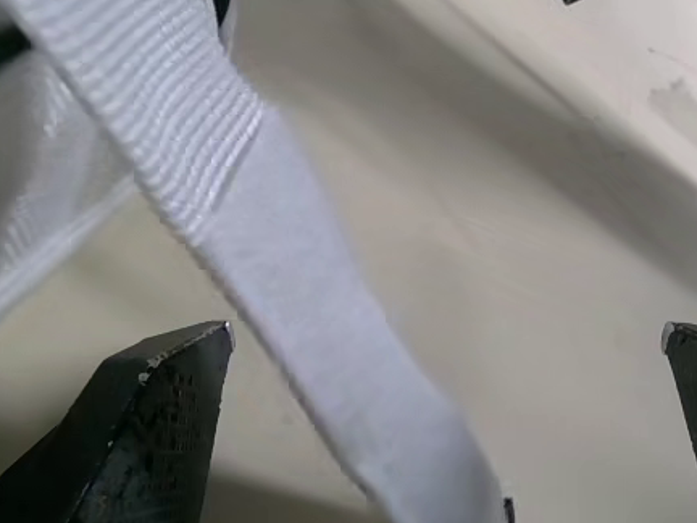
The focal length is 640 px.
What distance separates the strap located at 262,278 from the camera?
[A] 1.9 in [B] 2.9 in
B
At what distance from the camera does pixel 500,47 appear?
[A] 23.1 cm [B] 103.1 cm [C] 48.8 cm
A
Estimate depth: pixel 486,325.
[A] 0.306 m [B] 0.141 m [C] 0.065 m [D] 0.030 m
B
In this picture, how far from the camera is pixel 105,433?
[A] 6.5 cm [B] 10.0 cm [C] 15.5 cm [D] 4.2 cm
A
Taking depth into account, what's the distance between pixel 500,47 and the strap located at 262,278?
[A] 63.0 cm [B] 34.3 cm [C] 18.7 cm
C
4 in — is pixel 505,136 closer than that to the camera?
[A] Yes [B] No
B
